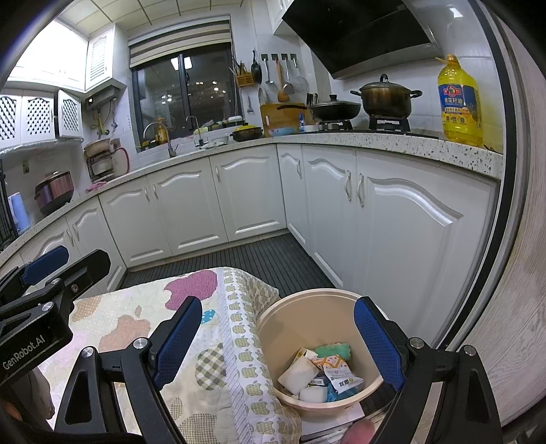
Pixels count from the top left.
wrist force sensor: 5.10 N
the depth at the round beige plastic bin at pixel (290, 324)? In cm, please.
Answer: 45.4 cm
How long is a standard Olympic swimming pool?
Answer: An Olympic swimming pool is 50 metres long.
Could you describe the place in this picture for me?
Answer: This is a kitchen with white cabinets and a speckled countertop that runs around the room, with pots, utensils and a slanted black range hood. In the foreground, a table with a patterned cloth stands beside a round beige bin holding some packaging. Parts of a black and blue gripper show at the edges of the view.
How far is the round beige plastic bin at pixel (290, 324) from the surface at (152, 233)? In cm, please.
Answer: 134.7 cm
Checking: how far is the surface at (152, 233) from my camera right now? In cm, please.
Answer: 137.8 cm
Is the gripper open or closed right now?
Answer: It is open.
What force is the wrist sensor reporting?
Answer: 5.10 N
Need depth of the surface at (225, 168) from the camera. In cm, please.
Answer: 133.0 cm
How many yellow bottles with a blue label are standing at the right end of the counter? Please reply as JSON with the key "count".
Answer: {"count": 1}
